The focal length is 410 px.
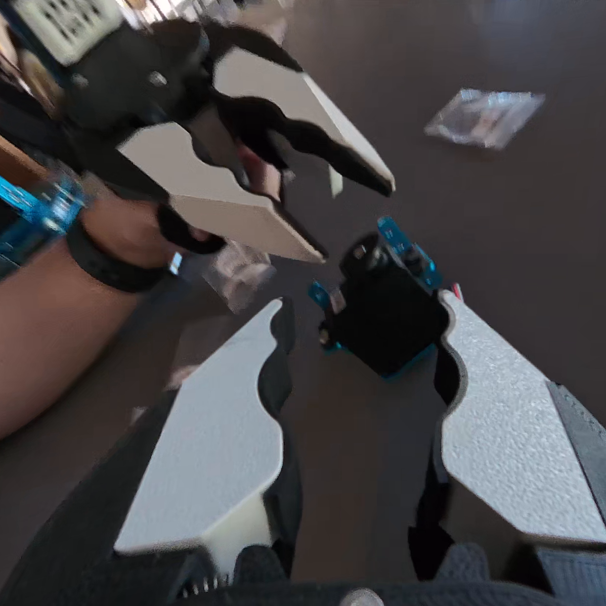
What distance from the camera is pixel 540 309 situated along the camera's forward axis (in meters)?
0.160

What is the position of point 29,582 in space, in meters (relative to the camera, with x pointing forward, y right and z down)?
(0.062, -0.038, 0.040)

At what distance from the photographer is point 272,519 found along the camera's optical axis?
0.233ft

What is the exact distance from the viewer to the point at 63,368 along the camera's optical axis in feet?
1.085

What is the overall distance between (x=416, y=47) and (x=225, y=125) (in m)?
0.213

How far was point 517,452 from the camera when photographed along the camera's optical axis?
69 mm

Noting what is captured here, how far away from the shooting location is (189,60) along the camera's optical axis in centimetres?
19.9

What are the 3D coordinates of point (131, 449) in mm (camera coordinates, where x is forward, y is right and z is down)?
(82, -31, 28)

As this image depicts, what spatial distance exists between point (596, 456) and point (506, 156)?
0.644 ft

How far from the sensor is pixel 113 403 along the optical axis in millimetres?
309

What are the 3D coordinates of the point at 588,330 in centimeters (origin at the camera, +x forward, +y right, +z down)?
(14.4, 11.3, 1.1)

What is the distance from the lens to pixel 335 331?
0.543 ft

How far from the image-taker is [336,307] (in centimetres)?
16.5

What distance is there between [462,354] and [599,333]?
8.8 centimetres

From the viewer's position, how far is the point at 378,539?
150 millimetres
